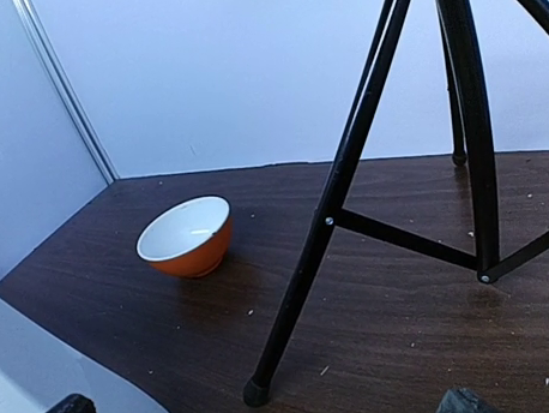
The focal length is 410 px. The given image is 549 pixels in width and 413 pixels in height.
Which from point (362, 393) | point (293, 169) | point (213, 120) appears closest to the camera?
point (362, 393)

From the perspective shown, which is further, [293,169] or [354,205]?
[293,169]

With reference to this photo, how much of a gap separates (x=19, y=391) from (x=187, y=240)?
1.074 ft

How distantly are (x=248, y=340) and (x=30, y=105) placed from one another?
2.482 ft

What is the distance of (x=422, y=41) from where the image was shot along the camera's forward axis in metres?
0.44

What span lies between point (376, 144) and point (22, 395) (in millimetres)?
502

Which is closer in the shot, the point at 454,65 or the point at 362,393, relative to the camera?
the point at 454,65

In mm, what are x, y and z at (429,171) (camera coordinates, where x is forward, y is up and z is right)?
(478, 43, 192)

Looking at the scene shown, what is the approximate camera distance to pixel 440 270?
0.34 meters

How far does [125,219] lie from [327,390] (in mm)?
515

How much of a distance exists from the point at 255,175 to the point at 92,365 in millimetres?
439

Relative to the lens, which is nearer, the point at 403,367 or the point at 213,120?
the point at 403,367

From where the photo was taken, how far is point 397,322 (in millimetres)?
309

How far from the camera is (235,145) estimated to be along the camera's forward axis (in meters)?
0.69

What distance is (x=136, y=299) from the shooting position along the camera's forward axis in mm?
464

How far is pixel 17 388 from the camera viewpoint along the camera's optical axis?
173 mm

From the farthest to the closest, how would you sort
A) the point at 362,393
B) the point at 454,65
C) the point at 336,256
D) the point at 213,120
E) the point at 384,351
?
the point at 213,120 > the point at 336,256 > the point at 384,351 > the point at 362,393 > the point at 454,65

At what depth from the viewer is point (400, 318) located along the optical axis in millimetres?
311

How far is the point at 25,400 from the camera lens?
0.17m

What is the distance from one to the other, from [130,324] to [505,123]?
502 mm

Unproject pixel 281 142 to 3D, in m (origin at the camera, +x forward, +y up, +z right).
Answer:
(0.632, 0.100, 0.010)

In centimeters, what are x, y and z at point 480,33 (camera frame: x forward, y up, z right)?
(39.7, 19.7, 23.7)

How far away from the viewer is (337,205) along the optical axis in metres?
0.23
